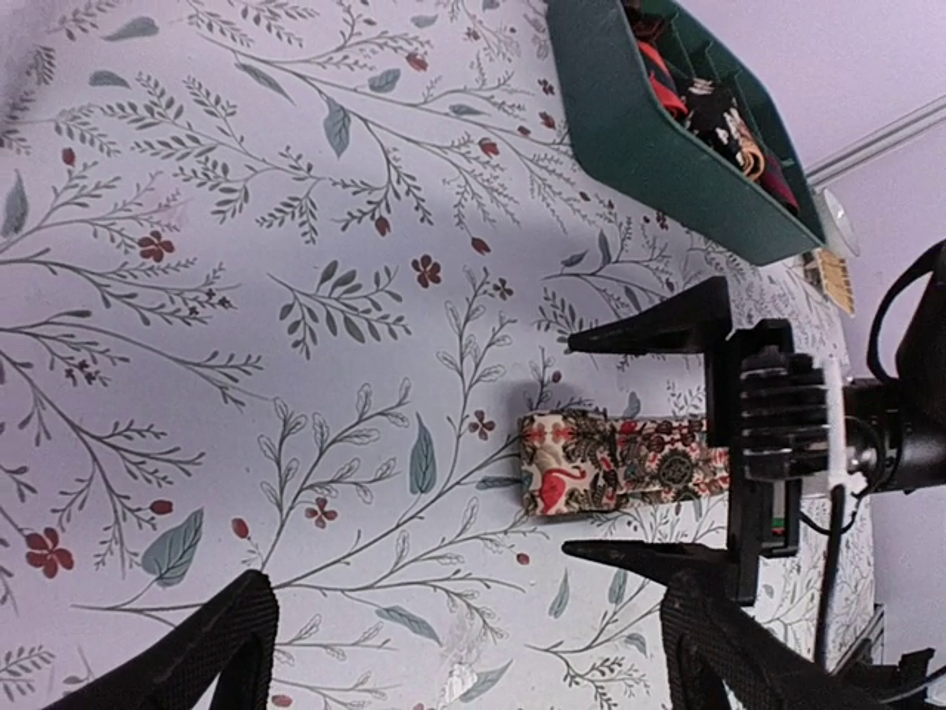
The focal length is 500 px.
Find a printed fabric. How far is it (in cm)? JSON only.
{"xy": [589, 462], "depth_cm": 22.0}
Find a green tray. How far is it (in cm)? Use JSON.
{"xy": [628, 144], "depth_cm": 30.5}
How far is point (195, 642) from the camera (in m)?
0.063
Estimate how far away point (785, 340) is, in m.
0.190
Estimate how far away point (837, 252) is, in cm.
57.8
